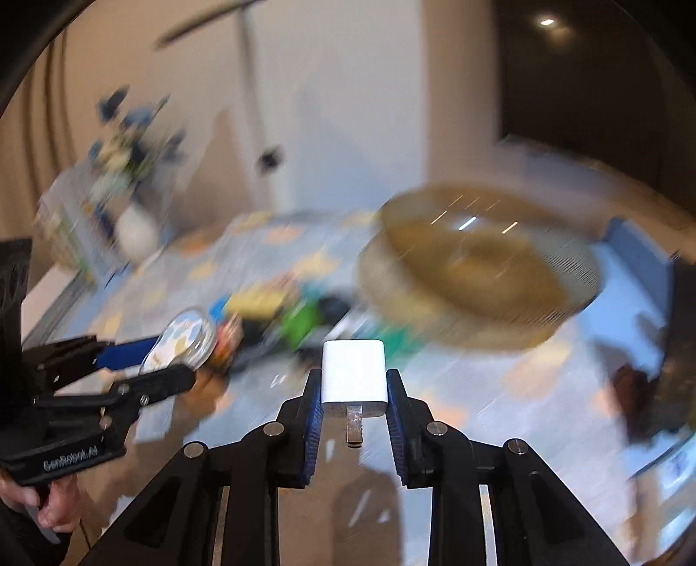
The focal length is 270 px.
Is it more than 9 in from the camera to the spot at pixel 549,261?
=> Yes.
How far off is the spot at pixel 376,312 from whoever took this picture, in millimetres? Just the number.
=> 278
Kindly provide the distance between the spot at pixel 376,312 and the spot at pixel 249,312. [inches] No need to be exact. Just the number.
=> 5
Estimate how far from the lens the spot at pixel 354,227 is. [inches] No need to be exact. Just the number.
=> 16
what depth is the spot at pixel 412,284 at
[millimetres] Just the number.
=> 304
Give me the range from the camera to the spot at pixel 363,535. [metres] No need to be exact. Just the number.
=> 0.13
